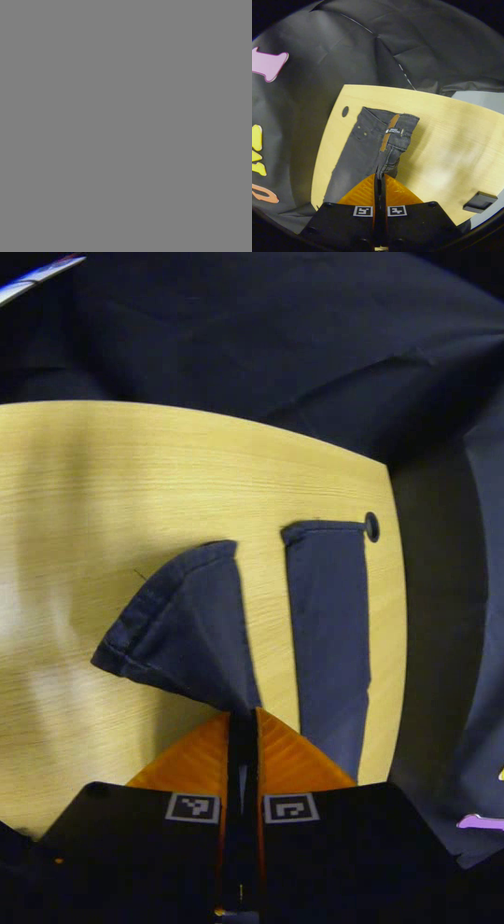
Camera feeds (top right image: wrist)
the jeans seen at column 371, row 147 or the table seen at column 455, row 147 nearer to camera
The table.
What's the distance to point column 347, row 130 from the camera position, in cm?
~44.7 centimetres.
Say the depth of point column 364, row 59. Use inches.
~20.3 inches.
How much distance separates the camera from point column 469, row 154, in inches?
~6.6 inches.
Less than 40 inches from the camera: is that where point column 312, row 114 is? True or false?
True.
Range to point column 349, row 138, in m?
~0.404 metres.
